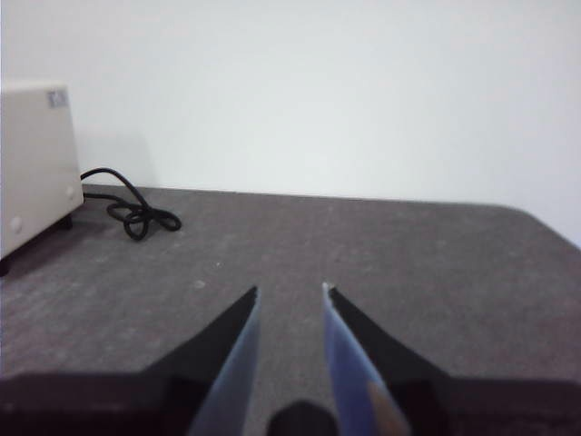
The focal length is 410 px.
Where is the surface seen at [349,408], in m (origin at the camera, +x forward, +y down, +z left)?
(0.100, 0.046, -0.012)

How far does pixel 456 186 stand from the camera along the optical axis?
773 millimetres

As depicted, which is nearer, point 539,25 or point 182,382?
point 182,382

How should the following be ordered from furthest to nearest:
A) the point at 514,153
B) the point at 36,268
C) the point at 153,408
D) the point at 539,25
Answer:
the point at 514,153
the point at 539,25
the point at 36,268
the point at 153,408

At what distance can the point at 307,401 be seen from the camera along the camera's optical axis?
318 millimetres

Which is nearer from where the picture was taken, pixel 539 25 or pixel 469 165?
pixel 539 25

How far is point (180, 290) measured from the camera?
45.9 cm

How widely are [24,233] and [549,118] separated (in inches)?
32.08

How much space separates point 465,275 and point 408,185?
0.940 feet

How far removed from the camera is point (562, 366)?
37.0 cm

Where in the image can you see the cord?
(132,207)

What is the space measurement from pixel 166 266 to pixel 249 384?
424mm

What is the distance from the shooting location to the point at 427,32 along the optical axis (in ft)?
2.190

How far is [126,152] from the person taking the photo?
2.542 feet

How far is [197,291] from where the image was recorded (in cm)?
45.9

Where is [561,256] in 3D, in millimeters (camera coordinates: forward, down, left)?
(592, 58, -379)

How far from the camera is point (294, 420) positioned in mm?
302

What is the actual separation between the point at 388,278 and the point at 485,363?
0.160 m
